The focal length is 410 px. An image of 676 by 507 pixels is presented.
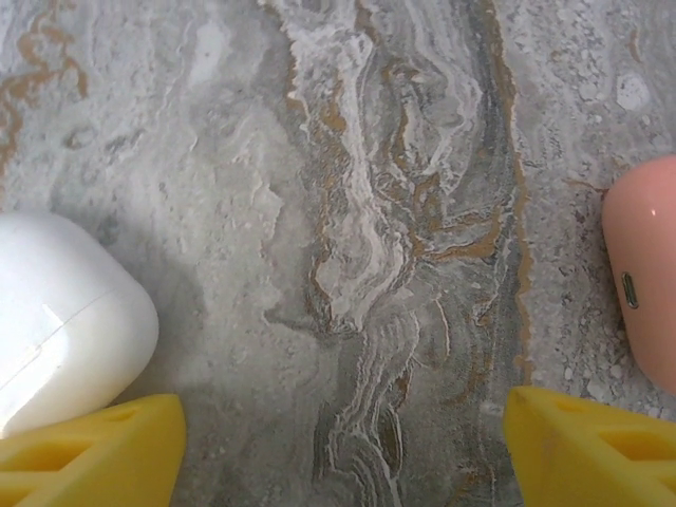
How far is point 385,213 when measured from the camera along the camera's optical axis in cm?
10.5

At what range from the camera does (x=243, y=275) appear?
0.100 metres

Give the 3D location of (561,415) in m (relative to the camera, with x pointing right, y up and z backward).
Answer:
(0.041, -0.030, -0.075)

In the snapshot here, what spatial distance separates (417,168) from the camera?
0.107 meters

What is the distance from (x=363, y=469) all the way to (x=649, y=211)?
3.55 inches

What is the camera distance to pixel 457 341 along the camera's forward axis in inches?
4.09

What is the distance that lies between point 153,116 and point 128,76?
0.012 m

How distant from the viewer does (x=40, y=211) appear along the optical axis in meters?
0.088

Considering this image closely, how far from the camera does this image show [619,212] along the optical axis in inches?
3.91

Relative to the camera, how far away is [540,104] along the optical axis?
11.2 cm

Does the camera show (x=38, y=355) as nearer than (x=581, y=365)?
Yes

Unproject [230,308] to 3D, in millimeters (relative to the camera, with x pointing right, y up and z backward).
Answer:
(-26, -13, -99)

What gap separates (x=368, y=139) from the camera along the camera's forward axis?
0.106 meters

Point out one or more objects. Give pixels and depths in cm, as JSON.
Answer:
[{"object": "table", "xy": [349, 211], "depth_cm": 10.4}, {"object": "pink case", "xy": [646, 275], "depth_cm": 9.5}, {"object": "white case", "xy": [63, 317], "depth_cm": 7.6}]

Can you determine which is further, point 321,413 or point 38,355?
point 321,413

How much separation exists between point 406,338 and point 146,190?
0.240 ft

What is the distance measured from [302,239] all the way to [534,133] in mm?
69

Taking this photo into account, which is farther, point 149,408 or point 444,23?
point 444,23
